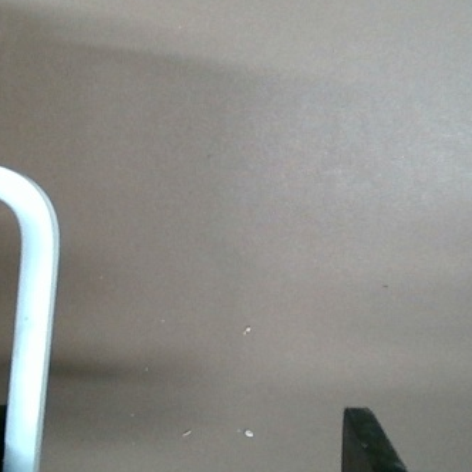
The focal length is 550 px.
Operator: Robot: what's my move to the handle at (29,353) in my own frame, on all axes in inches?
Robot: left 1.3 in, up 1.5 in, back 1.4 in
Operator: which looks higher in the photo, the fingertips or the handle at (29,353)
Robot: the handle at (29,353)
